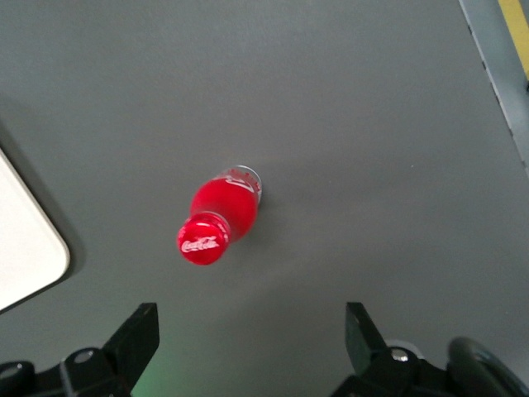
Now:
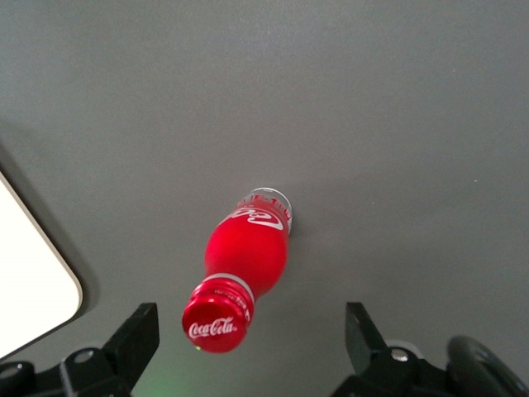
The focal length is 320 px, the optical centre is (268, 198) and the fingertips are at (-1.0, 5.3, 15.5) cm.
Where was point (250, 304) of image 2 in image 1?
[228, 233]
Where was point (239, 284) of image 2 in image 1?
[220, 218]
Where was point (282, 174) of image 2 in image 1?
[254, 154]
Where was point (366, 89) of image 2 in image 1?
[327, 86]
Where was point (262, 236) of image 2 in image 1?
[237, 193]
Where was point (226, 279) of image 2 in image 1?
[211, 213]
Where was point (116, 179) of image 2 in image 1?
[107, 152]
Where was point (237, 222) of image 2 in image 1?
[217, 182]
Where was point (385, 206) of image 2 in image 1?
[340, 185]
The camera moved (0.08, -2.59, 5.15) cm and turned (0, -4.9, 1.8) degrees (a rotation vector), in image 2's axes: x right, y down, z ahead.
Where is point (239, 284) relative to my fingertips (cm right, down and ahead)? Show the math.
Same point in image 1: (220, 218)
Lens distortion: small
With the camera's turn undone = (220, 218) rotated by (0, 4.9, -1.8) degrees = (248, 219)
Shift in y = 219 - 284 = -65 px
Pixels from centre = 219 - 198 = 21 px
Depth = (focal length * move down - pixels from centre * move ahead) / shift = (320 * (-2.59) - 21 * 5.15) / (-65) = (-828.8 - 108.15) / (-65) = -936.95 / (-65) = 14.4 cm
Right of the camera = (x - centre x) * depth / focal length = (239 - 268) * 14.4 / 320 = -1.3 cm
Down from the camera = (y - centre y) * depth / focal length = (284 - 198) * 14.4 / 320 = 3.9 cm
Offset = (right, down, depth) - fingertips = (-1.3, 3.9, 14.4) - (-1.0, 5.3, 15.5) = (-0.3, -1.4, -1.1) cm
Is that point where the fingertips would close? maybe
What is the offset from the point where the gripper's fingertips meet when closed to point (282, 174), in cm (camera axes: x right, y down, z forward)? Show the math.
Same point in image 1: (254, 154)
Lens distortion: small
With the camera's turn undone = (254, 154) rotated by (0, 4.9, -1.8) degrees = (280, 154)
Shift in y = 154 - 174 = -20 px
Pixels from centre = 154 - 198 = -44 px
Depth = (focal length * move down - pixels from centre * move ahead) / shift = (320 * (-2.59) - (-44) * 5.15) / (-20) = (-828.8 - (-226.6)) / (-20) = -602.2 / (-20) = 30.1 cm
Right of the camera = (x - centre x) * depth / focal length = (282 - 268) * 30.1 / 320 = 1.3 cm
Down from the camera = (y - centre y) * depth / focal length = (174 - 198) * 30.1 / 320 = -2.3 cm
Offset = (right, down, depth) - fingertips = (1.3, -2.3, 30.1) - (-1.0, 5.3, 15.5) = (2.3, -7.6, 14.6) cm
Is that point where the fingertips would close? no
